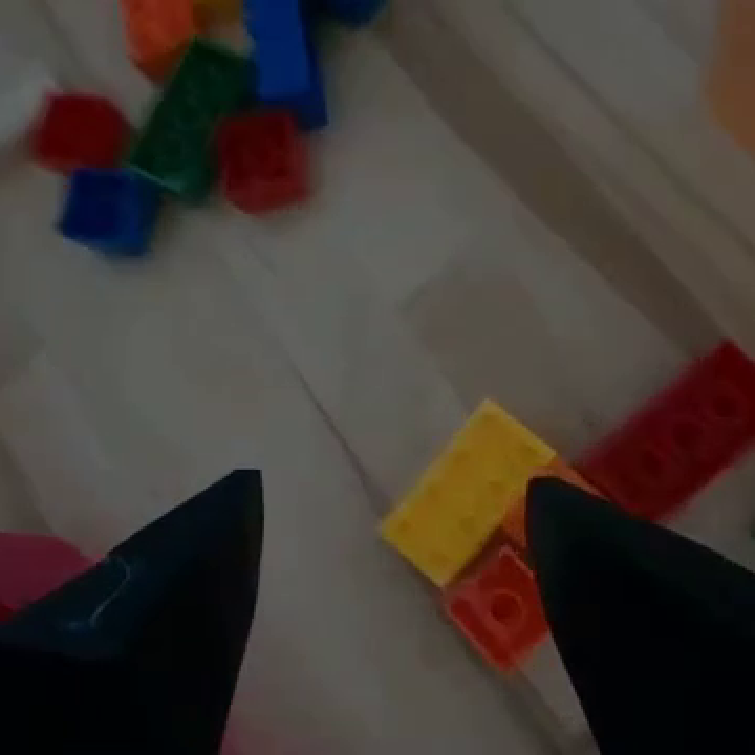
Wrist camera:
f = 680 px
Compared with the jaws, the yellow brick at column 466, row 489 is off to the right.
Looking down the gripper's axis, the fingertips are behind the red brick at column 688, row 428 by 11 centimeters.
To line the gripper up with the red brick at column 688, row 428, it needs to move 11 centimeters right.
Depth-wise, along the approach, the yellow brick at column 466, row 489 lies in front of the fingers by 12 centimeters.
